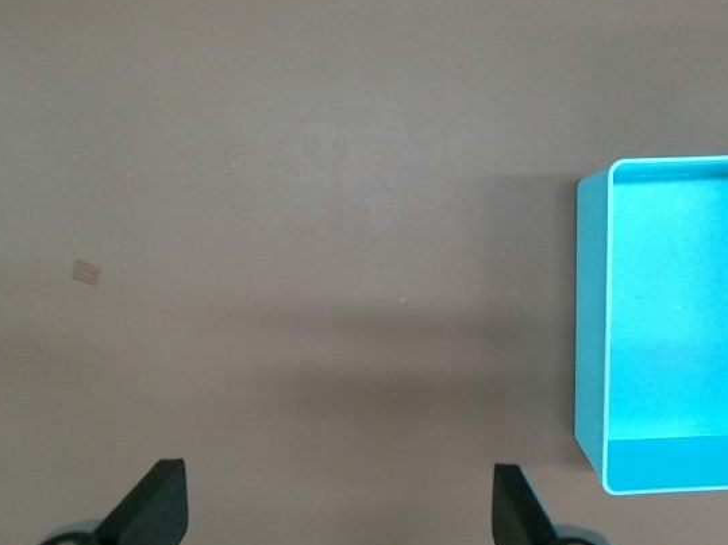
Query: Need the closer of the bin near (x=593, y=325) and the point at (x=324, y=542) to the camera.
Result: bin near (x=593, y=325)
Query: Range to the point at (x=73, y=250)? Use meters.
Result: 0.589
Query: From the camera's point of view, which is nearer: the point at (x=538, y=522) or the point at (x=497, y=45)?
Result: point at (x=538, y=522)
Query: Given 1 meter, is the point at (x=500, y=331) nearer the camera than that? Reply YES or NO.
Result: YES.
